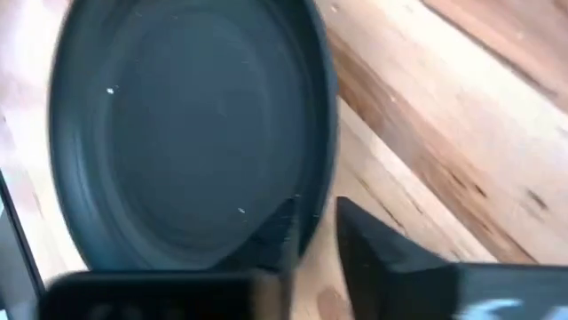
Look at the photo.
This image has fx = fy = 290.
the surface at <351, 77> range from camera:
4.6 inches.
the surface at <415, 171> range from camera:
4.2 inches.
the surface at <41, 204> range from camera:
10.2 inches.
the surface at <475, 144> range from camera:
3.8 inches.
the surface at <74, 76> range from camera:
7.2 inches.
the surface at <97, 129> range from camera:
7.2 inches.
